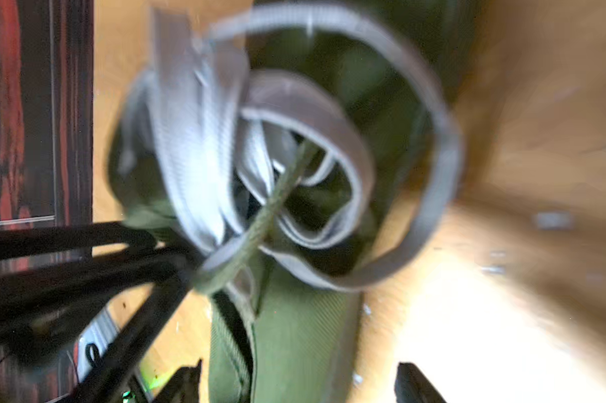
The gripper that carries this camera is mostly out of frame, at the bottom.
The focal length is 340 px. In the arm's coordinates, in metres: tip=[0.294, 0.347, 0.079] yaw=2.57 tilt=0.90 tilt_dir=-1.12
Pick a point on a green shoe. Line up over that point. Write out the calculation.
Green shoe: pixel (259, 170)
Going straight down, the gripper lands at: (410, 314)
Gap right in the image ~ -0.010 m
Gap up in the image ~ 0.056 m
Image right, in the arm's axes = (cos(yaw), sin(yaw)) = (cos(2.57), sin(2.57)) = (-0.841, 0.541)
Image up, in the arm's axes = (-sin(yaw), cos(yaw)) = (-0.541, -0.841)
Move = gap right * image right + gap up * image up = -0.010 * (-0.841, 0.541) + 0.056 * (-0.541, -0.841) = (-0.022, -0.053) m
Target = tip + move = (0.294, 0.347) + (-0.022, -0.053) = (0.272, 0.294) m
Distance to move = sqrt((-0.022)**2 + (-0.053)**2) = 0.057 m
Already lined up (within 0.02 m)? 0.057 >= 0.02, so no
